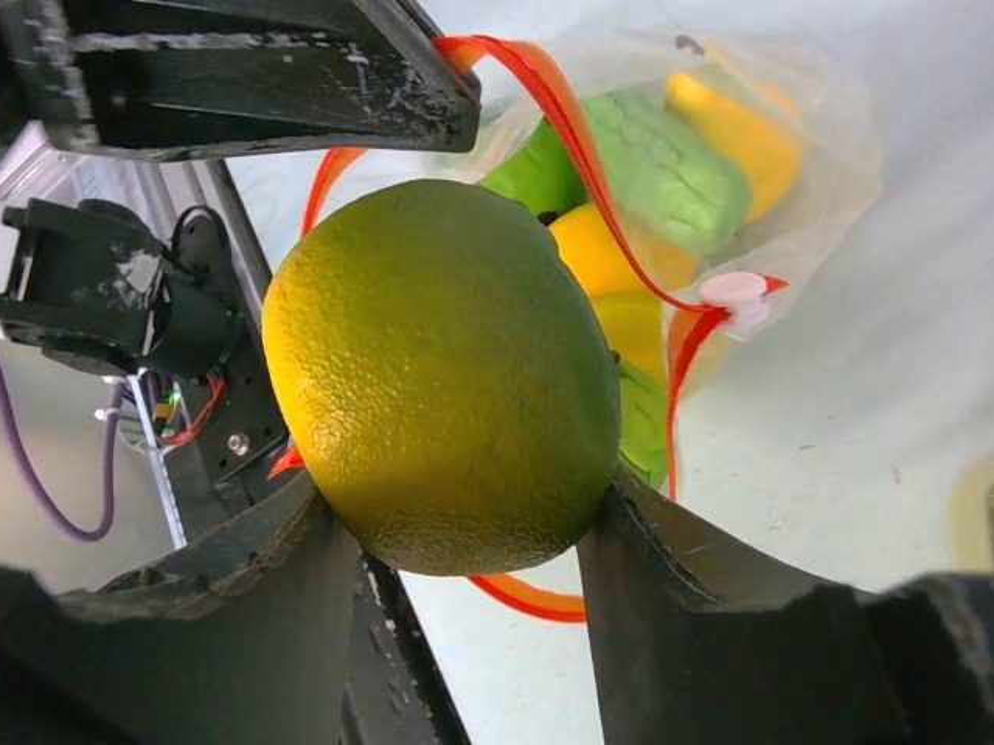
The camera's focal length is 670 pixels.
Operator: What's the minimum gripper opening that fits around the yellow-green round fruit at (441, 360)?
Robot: 2.0 inches.
